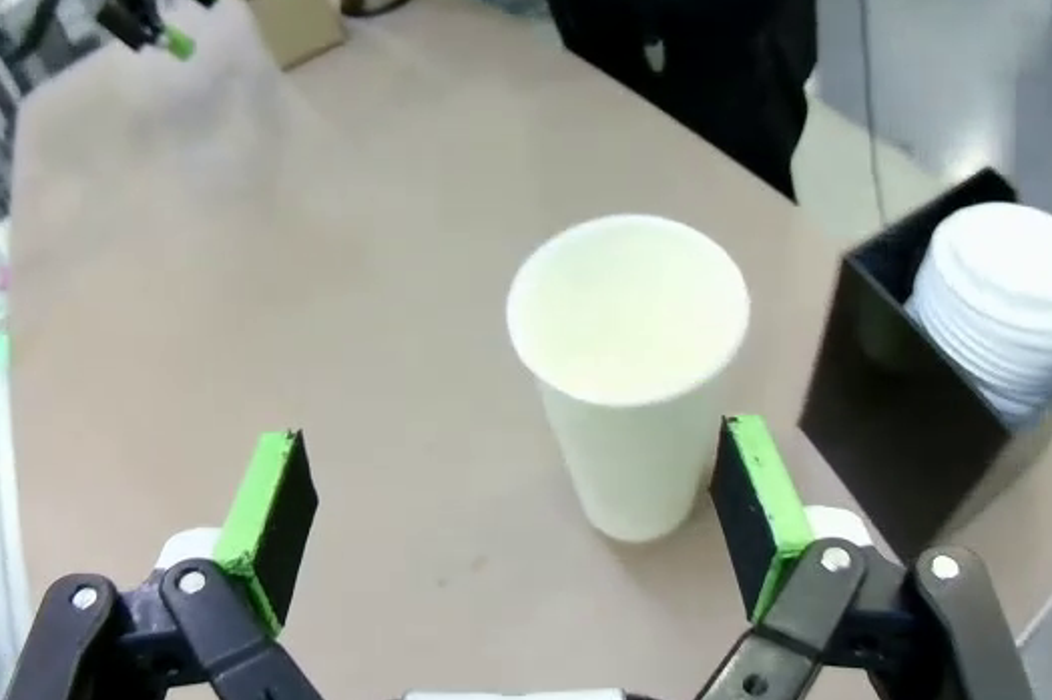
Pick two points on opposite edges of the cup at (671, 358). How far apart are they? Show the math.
Real span ≈ 8.1 cm
Endpoints: (545, 413), (748, 325)
Span in pixels = sqrt((748 - 545)^2 + (413 - 325)^2) = 221 px
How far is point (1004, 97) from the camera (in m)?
1.789
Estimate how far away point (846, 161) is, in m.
1.778
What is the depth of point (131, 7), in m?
0.640
